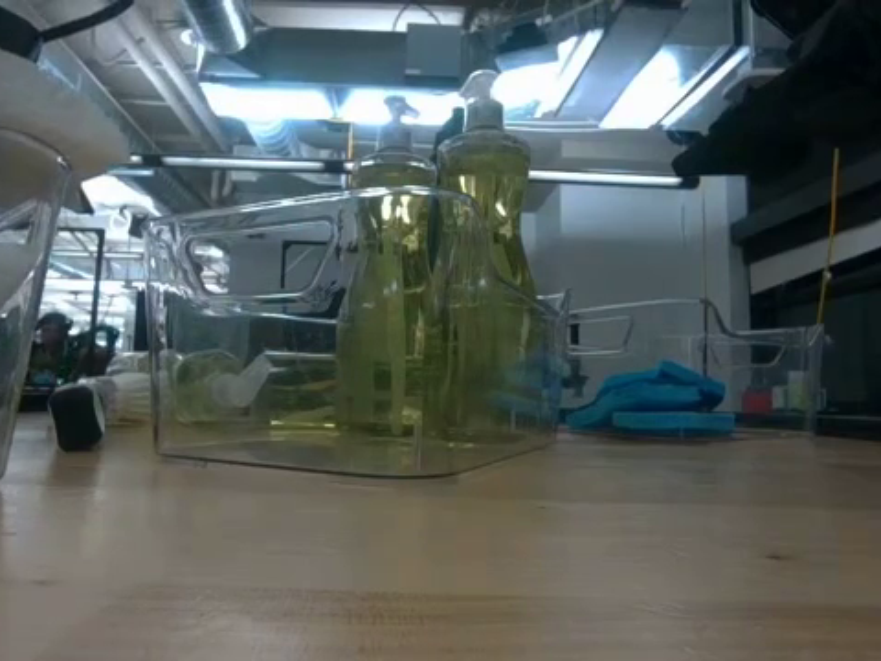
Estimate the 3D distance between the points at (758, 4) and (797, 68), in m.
0.098
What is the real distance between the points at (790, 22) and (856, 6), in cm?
8.8
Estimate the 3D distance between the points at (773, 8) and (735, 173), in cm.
9.9
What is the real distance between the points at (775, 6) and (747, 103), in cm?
10.3
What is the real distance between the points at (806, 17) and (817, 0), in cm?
1.4
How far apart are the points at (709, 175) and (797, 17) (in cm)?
9.9
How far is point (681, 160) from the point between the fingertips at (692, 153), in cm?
2.7
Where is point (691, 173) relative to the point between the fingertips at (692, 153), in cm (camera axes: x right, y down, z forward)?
1.1, 0.5, 2.5
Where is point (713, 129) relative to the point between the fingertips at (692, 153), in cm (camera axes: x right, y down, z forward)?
-0.4, -0.4, -3.0
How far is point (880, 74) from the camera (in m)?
0.282
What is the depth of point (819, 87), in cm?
30.3
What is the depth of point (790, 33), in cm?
36.6
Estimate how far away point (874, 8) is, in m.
0.314
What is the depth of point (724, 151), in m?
0.373
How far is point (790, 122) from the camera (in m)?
0.304
